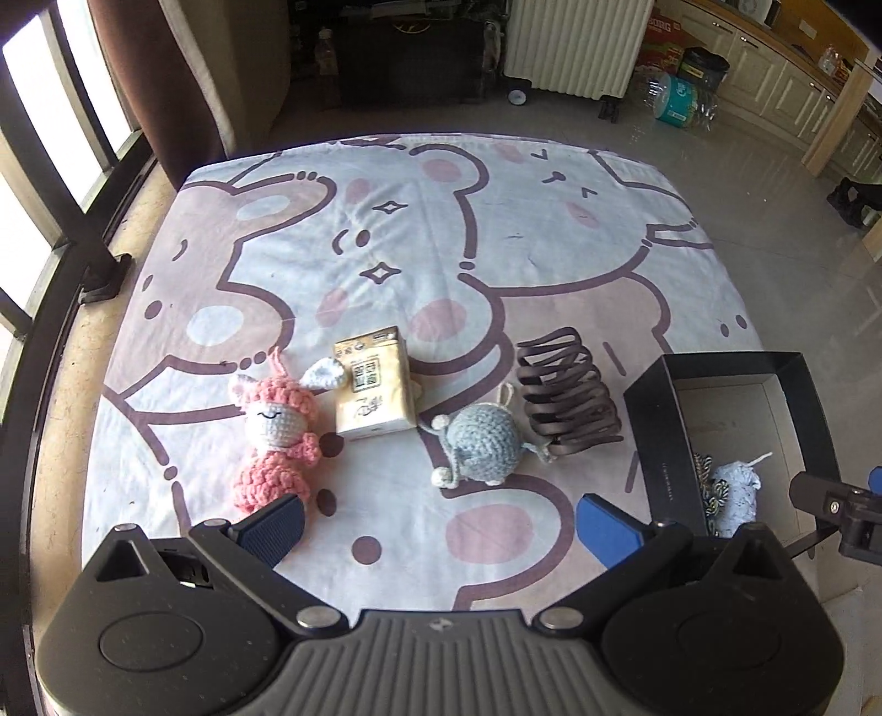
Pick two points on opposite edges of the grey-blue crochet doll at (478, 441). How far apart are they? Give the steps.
Physical size ~ 5.8 cm
Endpoints: (462, 409), (499, 484)
Size in pixels = sqrt((499 - 462)**2 + (484 - 409)**2) = 84 px
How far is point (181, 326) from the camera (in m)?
0.348
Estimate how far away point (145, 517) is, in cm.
27.2
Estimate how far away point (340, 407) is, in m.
0.292
